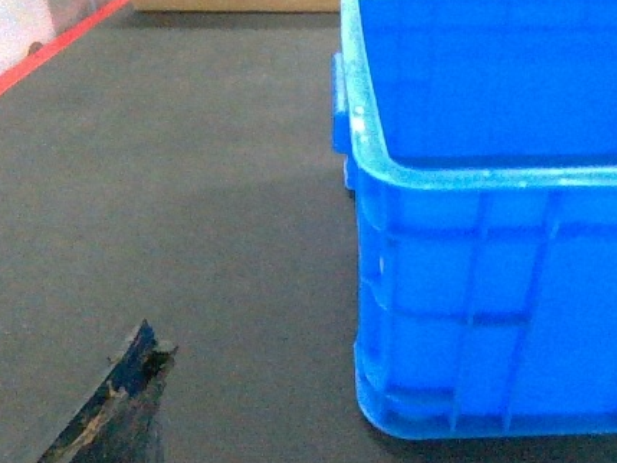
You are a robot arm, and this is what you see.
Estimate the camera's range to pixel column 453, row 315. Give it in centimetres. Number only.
26.1
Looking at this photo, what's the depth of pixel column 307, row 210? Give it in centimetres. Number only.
51.4
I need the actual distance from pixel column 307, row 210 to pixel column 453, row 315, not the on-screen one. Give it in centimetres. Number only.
26.7
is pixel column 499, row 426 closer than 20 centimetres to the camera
Nope
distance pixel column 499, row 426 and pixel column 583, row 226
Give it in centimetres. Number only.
12.9
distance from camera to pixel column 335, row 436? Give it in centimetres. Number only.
32.5
